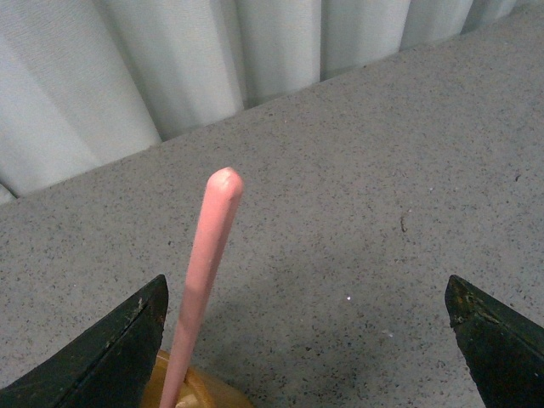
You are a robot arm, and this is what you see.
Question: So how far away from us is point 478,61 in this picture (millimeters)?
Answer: ~421 mm

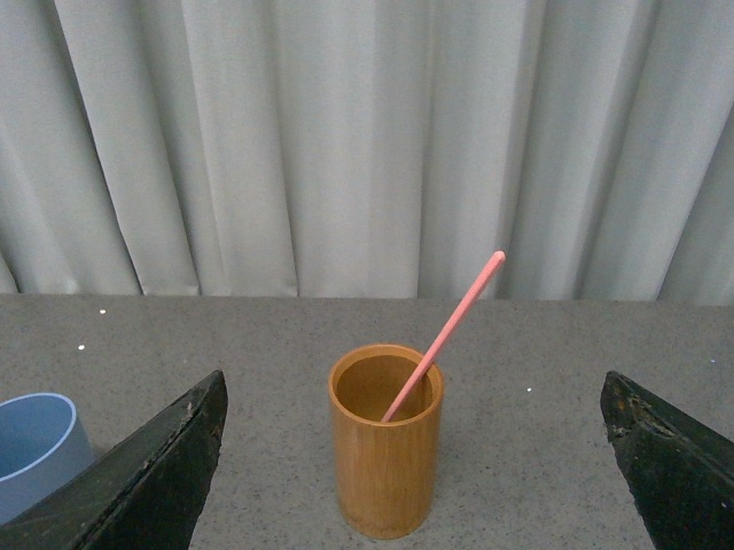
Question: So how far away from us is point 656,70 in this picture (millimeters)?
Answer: ~540 mm

